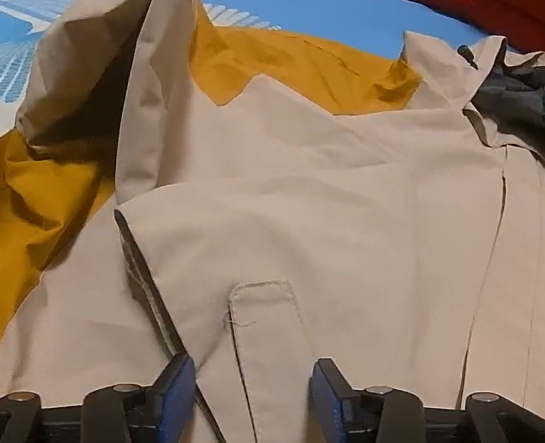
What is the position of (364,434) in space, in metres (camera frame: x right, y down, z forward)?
(0.019, 0.043, 0.090)

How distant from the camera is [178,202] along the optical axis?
7.31 inches

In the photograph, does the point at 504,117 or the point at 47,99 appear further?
the point at 504,117

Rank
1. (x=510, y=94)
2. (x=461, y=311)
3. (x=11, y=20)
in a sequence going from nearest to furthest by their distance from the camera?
(x=461, y=311), (x=510, y=94), (x=11, y=20)

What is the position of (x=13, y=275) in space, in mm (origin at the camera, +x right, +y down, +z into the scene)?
(-125, 25, 209)

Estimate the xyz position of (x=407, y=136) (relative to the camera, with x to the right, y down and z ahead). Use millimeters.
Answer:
(97, -62, 336)

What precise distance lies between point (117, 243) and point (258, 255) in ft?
0.287

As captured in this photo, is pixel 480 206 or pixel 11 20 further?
pixel 11 20

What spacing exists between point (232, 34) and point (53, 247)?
0.847ft

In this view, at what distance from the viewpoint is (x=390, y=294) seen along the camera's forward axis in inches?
7.49

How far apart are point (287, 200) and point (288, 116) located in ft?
0.445

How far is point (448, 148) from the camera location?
336mm

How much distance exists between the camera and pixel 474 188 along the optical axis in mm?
314

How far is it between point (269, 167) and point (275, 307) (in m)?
0.134

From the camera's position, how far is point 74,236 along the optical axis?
0.230 meters

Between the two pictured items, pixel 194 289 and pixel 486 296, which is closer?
pixel 194 289

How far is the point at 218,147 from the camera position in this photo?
286 mm

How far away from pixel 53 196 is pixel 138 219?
8.7 centimetres

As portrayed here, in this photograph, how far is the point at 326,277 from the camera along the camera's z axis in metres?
0.183

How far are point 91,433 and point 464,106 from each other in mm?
371

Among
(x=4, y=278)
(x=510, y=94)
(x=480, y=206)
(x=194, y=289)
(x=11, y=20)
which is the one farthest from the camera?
(x=11, y=20)

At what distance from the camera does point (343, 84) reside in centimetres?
38.3

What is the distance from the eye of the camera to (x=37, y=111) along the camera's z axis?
0.763 ft
